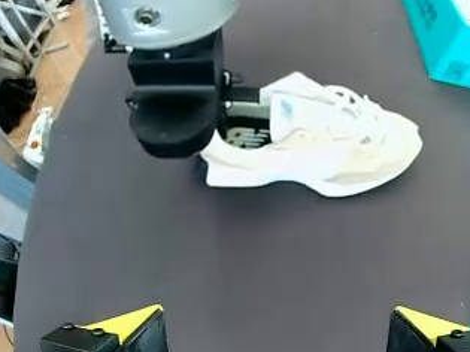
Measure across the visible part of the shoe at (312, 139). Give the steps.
Real span ≈ 12.3 cm
Edge pixels: (308, 186), (317, 82)
Span in the image = sqrt((317 - 308)^2 + (186 - 82)^2) = 104 px
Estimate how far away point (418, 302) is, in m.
0.357
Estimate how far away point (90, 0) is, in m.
0.773
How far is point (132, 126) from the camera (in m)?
0.221
